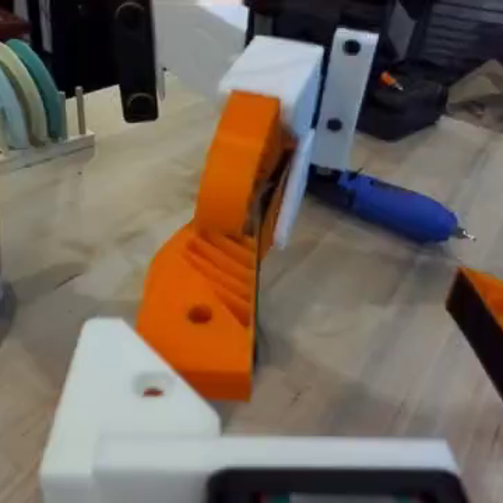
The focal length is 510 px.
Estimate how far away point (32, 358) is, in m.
0.359
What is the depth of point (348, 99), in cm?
23.2
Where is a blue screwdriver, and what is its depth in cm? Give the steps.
Position in the image: (391, 207)
Edges: (383, 225), (399, 187)
Apparent span = √((399 - 383)² + (225 - 187)²) = 41 px
Real span ≈ 4.2 cm
Depth = focal length × real span / apparent span = 510 × 4.2 / 41 = 52.2 cm
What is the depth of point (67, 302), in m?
0.409
